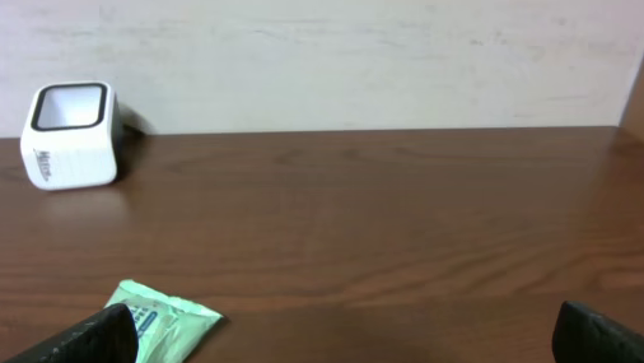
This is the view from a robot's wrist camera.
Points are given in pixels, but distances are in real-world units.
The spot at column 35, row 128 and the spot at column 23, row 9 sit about 16.9 centimeters from each other.
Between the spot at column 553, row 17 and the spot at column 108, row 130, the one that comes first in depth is the spot at column 108, row 130.
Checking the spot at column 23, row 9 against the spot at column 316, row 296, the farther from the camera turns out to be the spot at column 23, row 9.
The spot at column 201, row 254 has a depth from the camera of 36.8 centimeters.
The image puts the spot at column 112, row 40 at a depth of 52.8 centimeters.
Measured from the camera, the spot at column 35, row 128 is 44.4 centimeters away.
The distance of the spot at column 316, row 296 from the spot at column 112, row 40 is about 42.2 centimeters.
